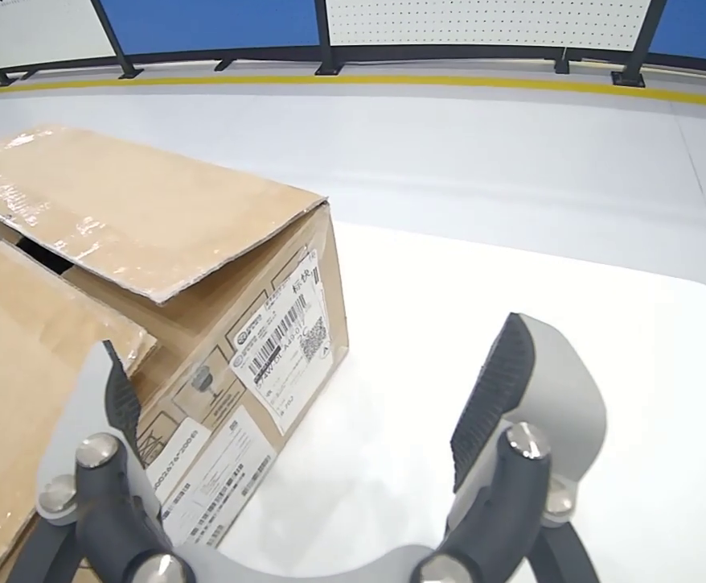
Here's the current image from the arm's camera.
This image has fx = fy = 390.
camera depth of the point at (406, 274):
39.6 centimeters
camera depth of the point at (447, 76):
204.5 centimeters
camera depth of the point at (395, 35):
202.8 centimeters
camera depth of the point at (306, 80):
218.1 centimeters
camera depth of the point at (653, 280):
36.2 centimeters
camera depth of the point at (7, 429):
14.7 centimeters
